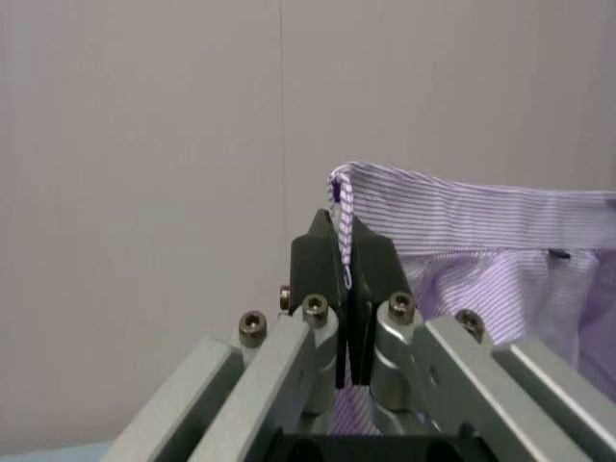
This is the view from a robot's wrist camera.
Operator: Estimate how far from the lens the surface at (227, 77) is.
[a] 42.7 cm [b] 77.7 cm
Robot: a
Operator: Estimate the distance that separates the surface at (227, 77) and the surface at (19, 301).
[a] 71.4 cm [b] 39.2 cm
Robot: b
Operator: From the camera, how far is the surface at (19, 301)?
[a] 45.3 cm [b] 75.2 cm [c] 27.2 cm [d] 16.4 cm
Robot: a
Operator: I want to know how far the surface at (223, 157) is from the camera.
[a] 28.4 cm [b] 42.8 cm
Robot: b
Operator: distance camera the surface at (67, 183)
[a] 44.8 cm [b] 85.6 cm
Robot: a
Operator: What distance separates the surface at (223, 157) from the surface at (38, 424)?
[a] 107.0 cm [b] 43.3 cm [c] 68.1 cm
Robot: b
Operator: quick q: the surface at (238, 254) under 80 cm from the cam?
[a] Yes [b] No
Robot: a
Operator: Need depth of the surface at (38, 424) from the camera.
[a] 87.6 cm [b] 48.2 cm
Robot: b
